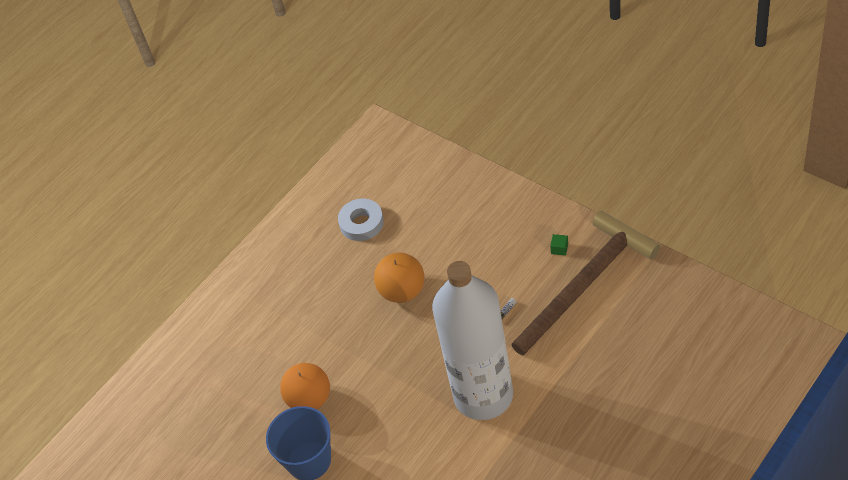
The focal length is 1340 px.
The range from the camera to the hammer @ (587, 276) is 2.01 m.
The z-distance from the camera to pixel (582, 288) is 2.01 m.
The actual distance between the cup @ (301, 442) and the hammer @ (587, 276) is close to 0.49 m.
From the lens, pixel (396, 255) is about 2.03 m away.
